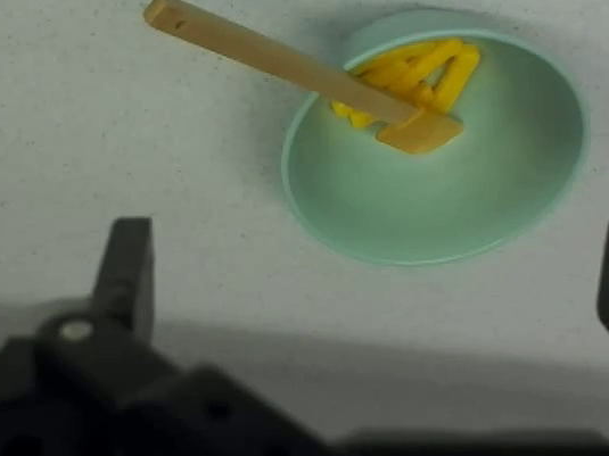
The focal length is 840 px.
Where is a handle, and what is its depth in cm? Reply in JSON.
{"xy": [170, 15], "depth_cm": 31.5}
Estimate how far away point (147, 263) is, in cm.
14.3
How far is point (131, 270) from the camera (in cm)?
13.4
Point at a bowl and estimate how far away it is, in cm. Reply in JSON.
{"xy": [403, 208], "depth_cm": 53.7}
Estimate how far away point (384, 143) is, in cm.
53.4
